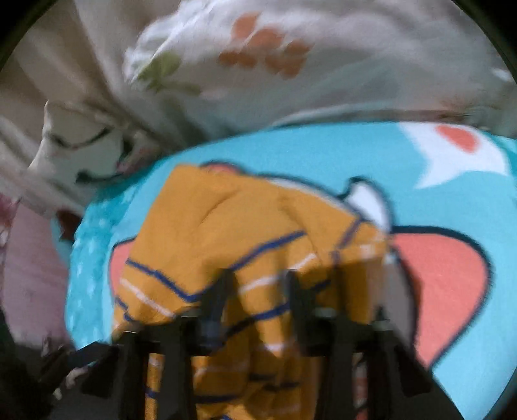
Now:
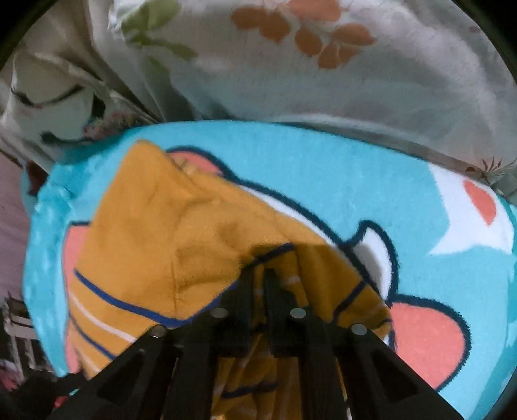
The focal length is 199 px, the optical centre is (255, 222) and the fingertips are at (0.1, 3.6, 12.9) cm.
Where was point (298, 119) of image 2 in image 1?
[286, 120]
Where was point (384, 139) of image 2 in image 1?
[354, 115]
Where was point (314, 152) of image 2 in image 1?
[304, 140]
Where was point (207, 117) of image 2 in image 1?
[219, 136]
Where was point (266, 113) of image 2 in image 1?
[263, 122]
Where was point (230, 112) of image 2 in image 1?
[236, 128]
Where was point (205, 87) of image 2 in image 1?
[214, 112]
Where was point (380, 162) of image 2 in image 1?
[357, 133]
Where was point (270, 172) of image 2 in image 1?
[275, 163]
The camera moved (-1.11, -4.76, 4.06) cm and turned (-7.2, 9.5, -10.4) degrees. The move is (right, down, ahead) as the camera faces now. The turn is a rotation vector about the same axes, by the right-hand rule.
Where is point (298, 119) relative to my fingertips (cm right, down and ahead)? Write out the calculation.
Match in image 1: (286, 120)
Lens distortion: significant, but it mostly cancels in the depth
With the camera's turn undone = (286, 120) rotated by (7.2, -9.5, 10.4) degrees = (275, 94)
Shift in y = 94 − 119 = -25 px
Pixels from centre = 94 − 222 = -128 px
Depth = (focal length × move down − pixels from centre × move ahead) / shift = (199 × (-4.76) − (-128) × 4.06) / (-25) = (-947.24 − (-519.68)) / (-25) = -427.56 / (-25) = 17.1 cm
Right of the camera ≈ 4.2 cm
Down from the camera ≈ -10.0 cm
From the fingertips = (right, down, depth) − fingertips = (4.2, -10.0, 17.1) − (0.1, 3.6, 12.9) = (4.1, -13.6, 4.2) cm
Between the fingers? no
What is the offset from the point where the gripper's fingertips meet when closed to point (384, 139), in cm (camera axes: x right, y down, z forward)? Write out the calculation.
Match in image 1: (354, 115)
Lens distortion: significant, but it mostly cancels in the depth
With the camera's turn undone = (354, 115) rotated by (7.2, -9.5, 10.4) degrees = (340, 107)
Shift in x = 340 − 384 = -44 px
Pixels from centre = 340 − 255 = 85 px
Depth = (focal length × move right − pixels from centre × move ahead) / shift = (199 × (-1.11) − 85 × 4.06) / (-44) = (-220.89 − 345.1) / (-44) = -565.99 / (-44) = 12.9 cm
Right of the camera ≈ 10.7 cm
Down from the camera ≈ -6.9 cm
From the fingertips = (right, down, depth) − fingertips = (10.7, -6.9, 12.9) − (0.1, 3.6, 12.9) = (10.6, -10.5, 0.0) cm
Between the fingers? no
